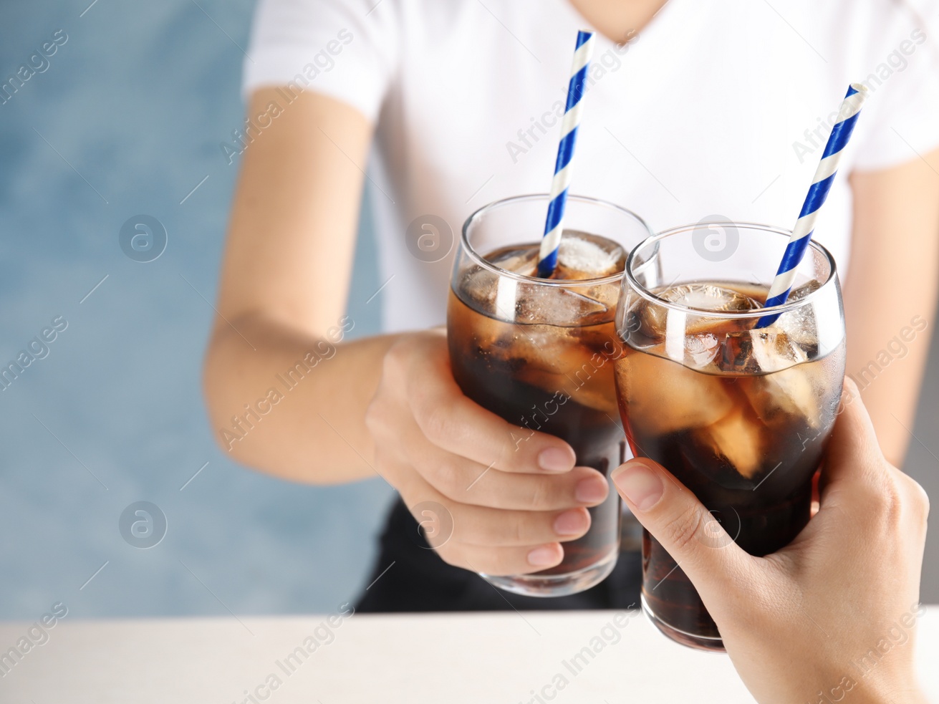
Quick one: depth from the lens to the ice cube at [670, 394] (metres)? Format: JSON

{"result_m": 0.451}

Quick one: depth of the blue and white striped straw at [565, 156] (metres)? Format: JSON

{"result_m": 0.473}

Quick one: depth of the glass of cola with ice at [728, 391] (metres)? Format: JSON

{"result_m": 0.441}

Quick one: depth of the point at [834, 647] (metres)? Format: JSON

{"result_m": 0.430}

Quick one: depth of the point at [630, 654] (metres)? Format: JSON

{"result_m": 0.559}

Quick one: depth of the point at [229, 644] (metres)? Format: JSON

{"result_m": 0.569}

